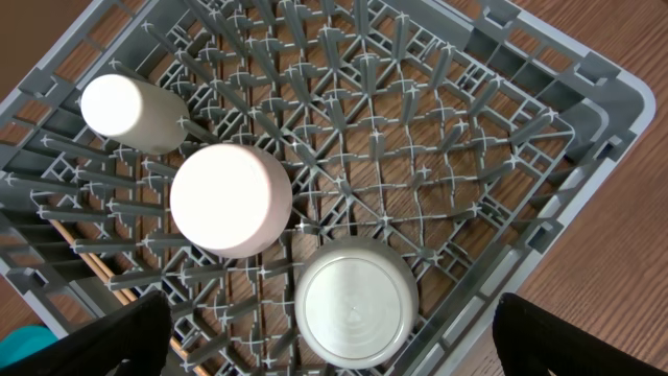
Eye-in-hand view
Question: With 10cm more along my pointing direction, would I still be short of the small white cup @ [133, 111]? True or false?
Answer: True

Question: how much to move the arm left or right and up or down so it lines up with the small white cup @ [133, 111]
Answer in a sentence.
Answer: To center the small white cup @ [133, 111] on the tool axis, the gripper moves 18cm left and 1cm up.

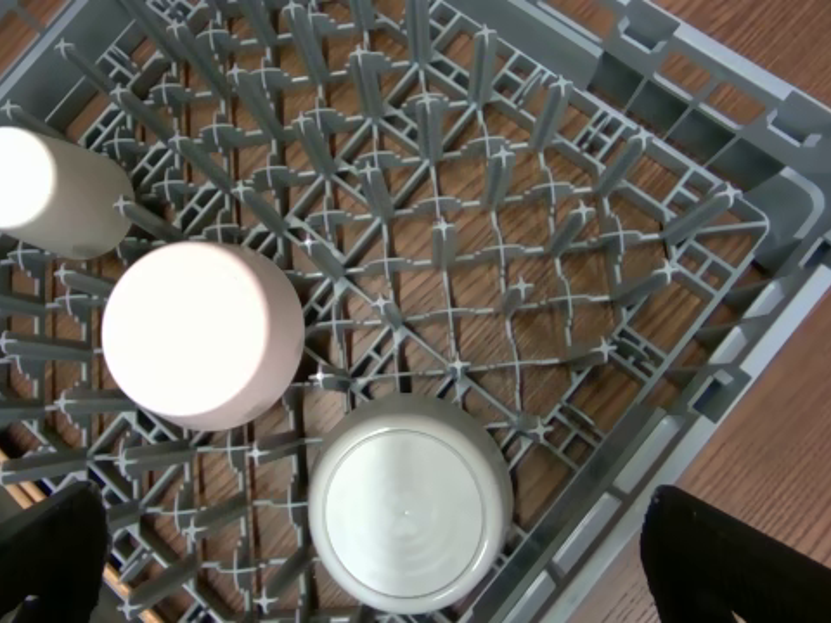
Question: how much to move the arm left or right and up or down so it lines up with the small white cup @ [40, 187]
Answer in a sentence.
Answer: To center the small white cup @ [40, 187] on the tool axis, the gripper moves 18cm left and 0cm up.

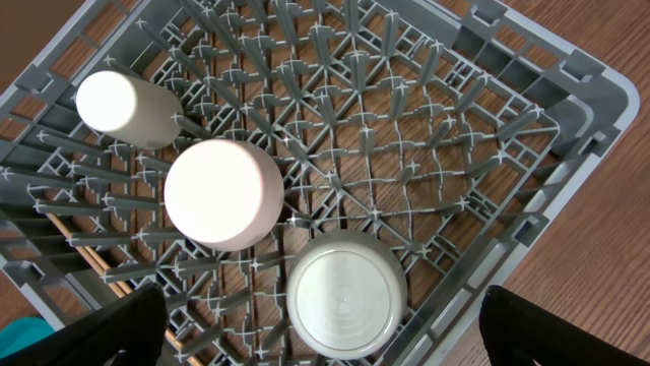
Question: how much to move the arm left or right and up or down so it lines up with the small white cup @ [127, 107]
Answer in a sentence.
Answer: To center the small white cup @ [127, 107] on the tool axis, the gripper moves 18cm left and 1cm up.

